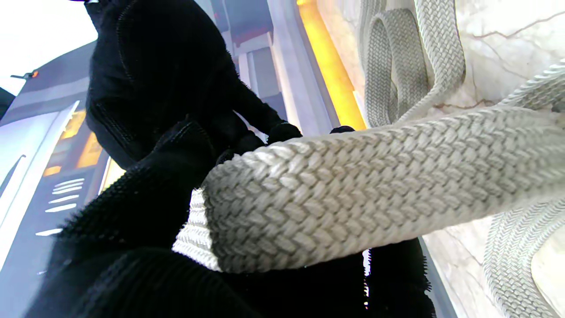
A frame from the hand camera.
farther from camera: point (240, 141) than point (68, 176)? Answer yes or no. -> no
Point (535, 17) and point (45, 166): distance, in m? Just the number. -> 0.917
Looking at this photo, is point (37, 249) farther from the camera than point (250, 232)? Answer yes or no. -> yes
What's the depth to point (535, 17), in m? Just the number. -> 0.135
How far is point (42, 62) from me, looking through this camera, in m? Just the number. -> 1.019
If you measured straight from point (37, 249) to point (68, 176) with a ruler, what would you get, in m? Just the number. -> 0.181
